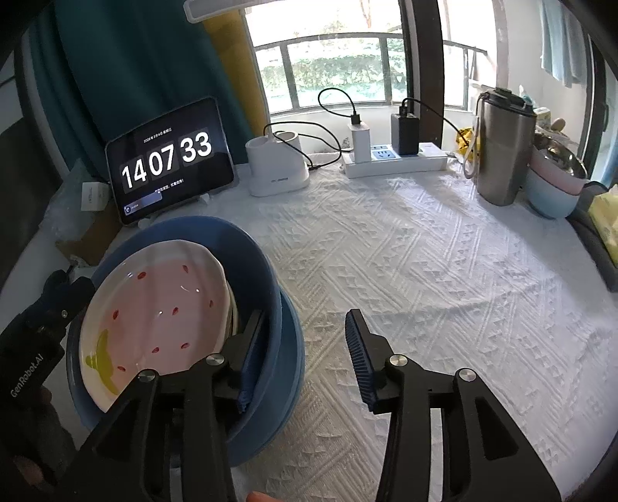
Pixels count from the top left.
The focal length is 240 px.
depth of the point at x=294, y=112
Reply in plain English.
Roughly 64.7 in.
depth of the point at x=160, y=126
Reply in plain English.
Roughly 12.9 in.
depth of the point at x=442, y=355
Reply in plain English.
Roughly 6.2 in.
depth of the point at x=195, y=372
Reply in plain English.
Roughly 2.7 in.
